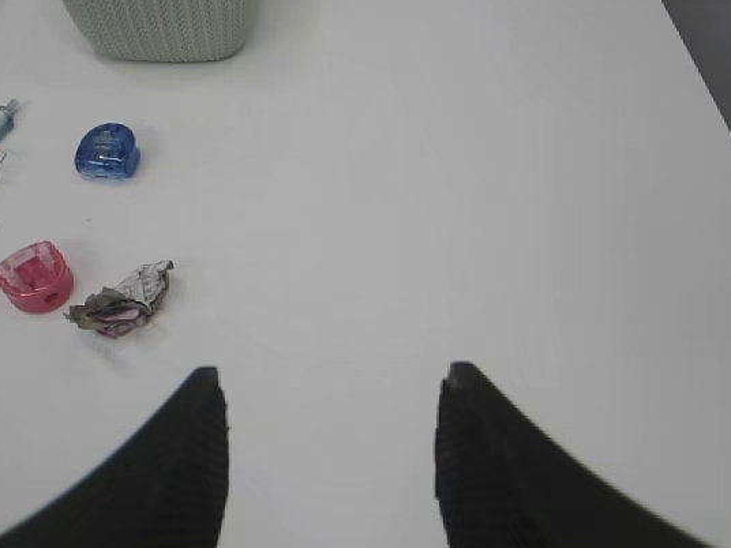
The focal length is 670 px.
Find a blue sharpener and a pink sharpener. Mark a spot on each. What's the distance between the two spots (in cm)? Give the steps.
Blue sharpener: pixel (107, 150), depth ≈ 44.5 cm
Pink sharpener: pixel (34, 278), depth ≈ 38.4 cm
Difference in the image plane ≈ 8.4 cm
Depth difference = 44.5 − 38.4 = 6.1 cm
Total distance = √(difference in the image plane² + depth difference²) = √(8.4² + 6.1²) = 10.4 cm
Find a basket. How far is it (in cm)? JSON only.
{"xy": [156, 4], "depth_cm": 47.1}
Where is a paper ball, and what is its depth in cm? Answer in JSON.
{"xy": [122, 304], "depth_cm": 36.8}
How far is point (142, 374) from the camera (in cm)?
36.8
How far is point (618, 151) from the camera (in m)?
0.480
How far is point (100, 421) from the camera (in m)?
0.351
